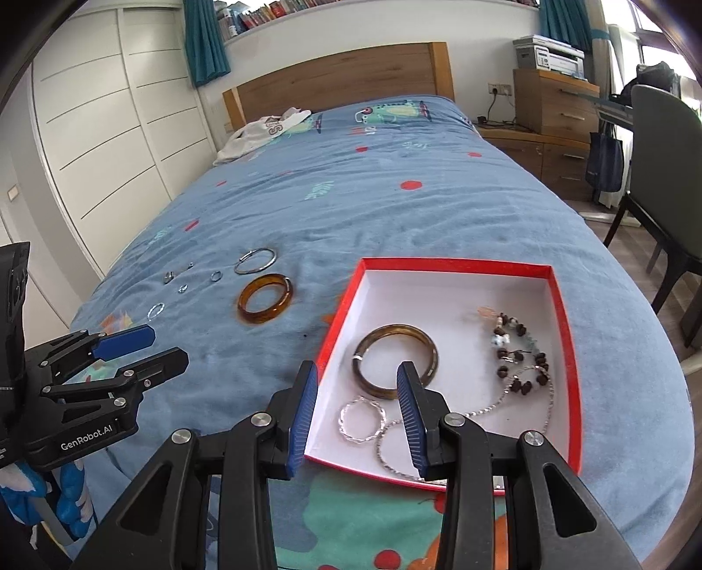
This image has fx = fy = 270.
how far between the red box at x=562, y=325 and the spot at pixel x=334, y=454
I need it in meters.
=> 0.217 m
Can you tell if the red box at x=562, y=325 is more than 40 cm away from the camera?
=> No
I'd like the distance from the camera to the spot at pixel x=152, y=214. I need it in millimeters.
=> 1213 mm
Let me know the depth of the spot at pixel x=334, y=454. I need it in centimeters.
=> 19.0 cm
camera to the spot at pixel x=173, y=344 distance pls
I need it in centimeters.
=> 31.0 cm
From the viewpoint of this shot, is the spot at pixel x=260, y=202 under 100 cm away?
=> Yes
